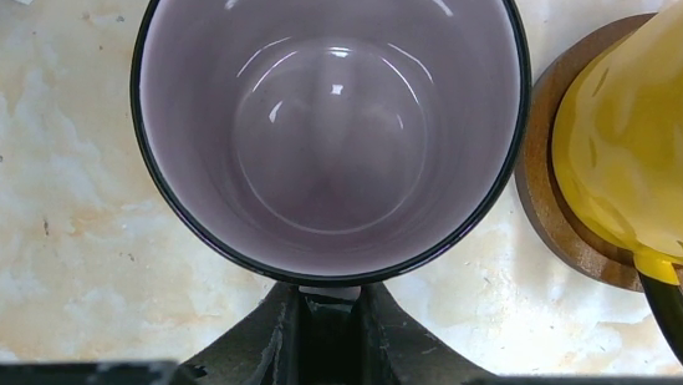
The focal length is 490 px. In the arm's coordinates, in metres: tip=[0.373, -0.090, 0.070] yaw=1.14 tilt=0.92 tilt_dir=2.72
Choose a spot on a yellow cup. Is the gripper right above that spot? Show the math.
Yellow cup: pixel (637, 130)
Where the gripper would land: (332, 280)
Error right in the picture: about 0.082 m
Error up in the picture: about 0.042 m
Picture right, in the arm's axes = (cos(yaw), sin(yaw)) = (cos(1.14), sin(1.14)) = (0.418, 0.909)
Picture up, in the arm's axes = (-sin(yaw), cos(yaw)) = (-0.909, 0.418)
Move = error right * picture right + error up * picture up = 0.082 * (0.418, 0.909) + 0.042 * (-0.909, 0.418) = (-0.004, 0.092) m
New position = tip + move = (0.373, -0.090) + (-0.004, 0.092) = (0.369, 0.002) m
Length of the move = sqrt((-0.004)^2 + 0.092^2) = 0.092 m
Lined up (within 0.02 m)? 0.092 >= 0.02, so no
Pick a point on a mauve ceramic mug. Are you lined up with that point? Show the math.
Mauve ceramic mug: pixel (332, 72)
Where the gripper would land: (332, 280)
Error right in the picture: about -0.001 m
Error up in the picture: about 0.069 m
Picture right, in the arm's axes = (cos(yaw), sin(yaw)) = (cos(1.14), sin(1.14)) = (0.418, 0.909)
Picture up, in the arm's axes = (-sin(yaw), cos(yaw)) = (-0.909, 0.418)
Move = error right * picture right + error up * picture up = -0.001 * (0.418, 0.909) + 0.069 * (-0.909, 0.418) = (-0.063, 0.028) m
New position = tip + move = (0.373, -0.090) + (-0.063, 0.028) = (0.310, -0.062) m
Length of the move = sqrt((-0.063)^2 + 0.028^2) = 0.069 m
Lined up (within 0.02 m)? 0.069 >= 0.02, so no
